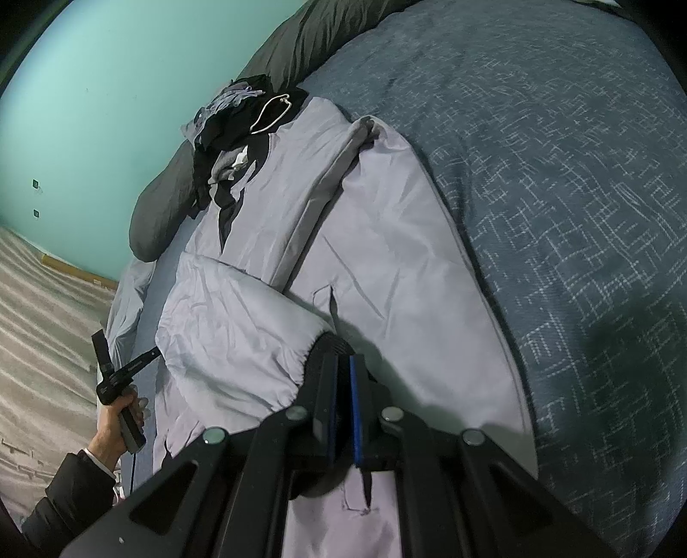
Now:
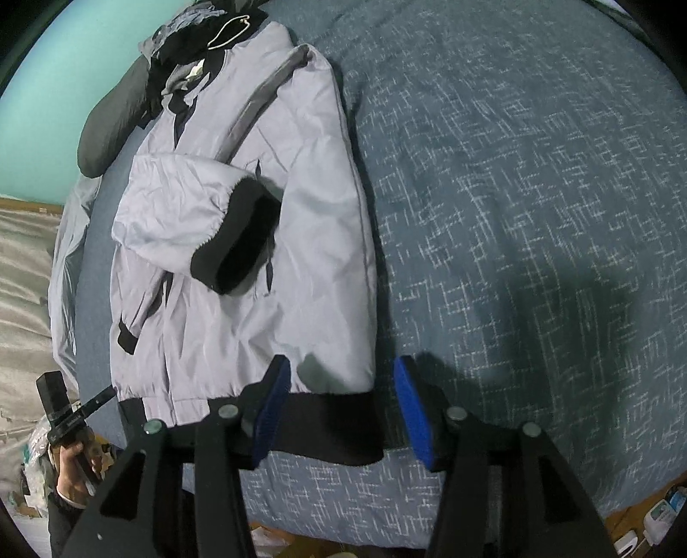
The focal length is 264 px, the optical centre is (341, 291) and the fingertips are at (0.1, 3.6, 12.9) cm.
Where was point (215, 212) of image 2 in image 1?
[283, 380]
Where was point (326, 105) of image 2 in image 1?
[423, 207]
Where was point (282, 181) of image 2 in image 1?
[373, 330]
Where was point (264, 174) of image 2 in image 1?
[342, 313]
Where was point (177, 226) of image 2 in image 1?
[225, 367]
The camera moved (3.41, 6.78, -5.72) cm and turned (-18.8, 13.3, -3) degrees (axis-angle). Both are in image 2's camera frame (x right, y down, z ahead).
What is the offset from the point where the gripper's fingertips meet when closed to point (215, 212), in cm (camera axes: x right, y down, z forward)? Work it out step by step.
Match in image 1: (283, 380)
Lens distortion: too large to triangulate
Depth ≈ 21.3 cm
Right of the camera ≈ -11.5 cm
Down from the camera ≈ -7.2 cm
Offset = (right, down, depth) − fingertips = (-11.5, -7.2, 21.3) − (0.1, 3.6, 12.9) = (-11.6, -10.8, 8.4) cm
Between the fingers? no
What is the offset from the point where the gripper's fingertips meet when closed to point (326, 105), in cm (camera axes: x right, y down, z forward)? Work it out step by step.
Match in image 1: (423, 207)
Lens distortion: too large to triangulate
Depth ≈ 18.8 cm
Right of the camera ≈ -1.4 cm
Down from the camera ≈ -16.3 cm
Offset = (right, down, depth) − fingertips = (-1.4, -16.3, 18.8) − (0.1, 3.6, 12.9) = (-1.5, -19.9, 5.9) cm
Between the fingers? no
